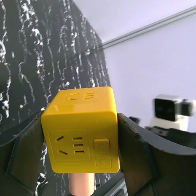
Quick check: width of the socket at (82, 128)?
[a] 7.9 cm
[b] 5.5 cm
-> b
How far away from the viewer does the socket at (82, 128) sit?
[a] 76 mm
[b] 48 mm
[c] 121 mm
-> c
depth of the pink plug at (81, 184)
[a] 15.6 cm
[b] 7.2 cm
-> a
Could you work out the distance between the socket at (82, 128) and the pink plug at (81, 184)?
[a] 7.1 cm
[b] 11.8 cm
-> a
